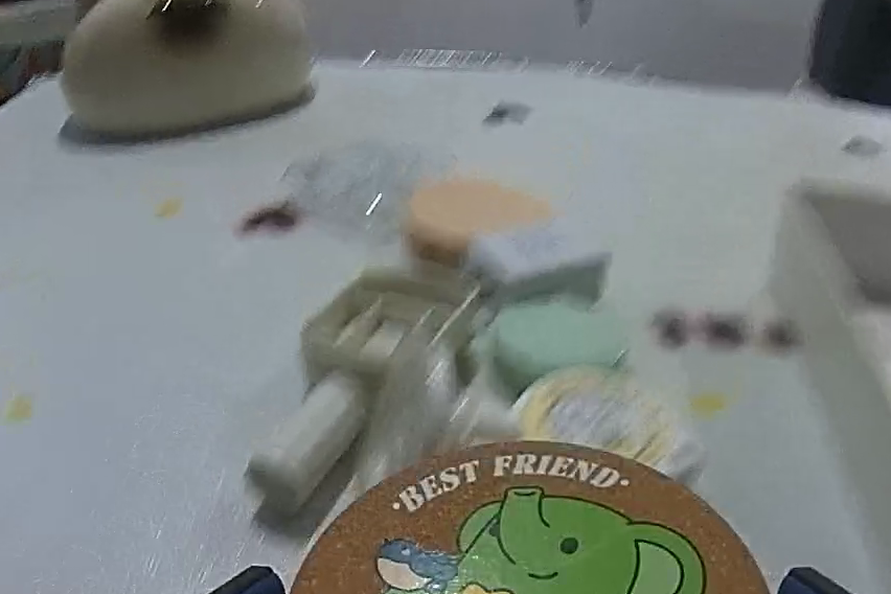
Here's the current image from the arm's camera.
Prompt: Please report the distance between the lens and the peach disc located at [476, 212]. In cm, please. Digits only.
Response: 34.2

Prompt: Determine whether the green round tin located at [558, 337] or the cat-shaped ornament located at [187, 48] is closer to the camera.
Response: green round tin

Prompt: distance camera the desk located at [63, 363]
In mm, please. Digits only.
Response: 266

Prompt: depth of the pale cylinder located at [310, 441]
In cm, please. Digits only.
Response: 21.9

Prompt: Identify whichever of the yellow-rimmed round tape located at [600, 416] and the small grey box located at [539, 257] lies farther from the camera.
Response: small grey box

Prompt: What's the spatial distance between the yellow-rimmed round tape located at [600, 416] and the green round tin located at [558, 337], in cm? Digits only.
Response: 4.6

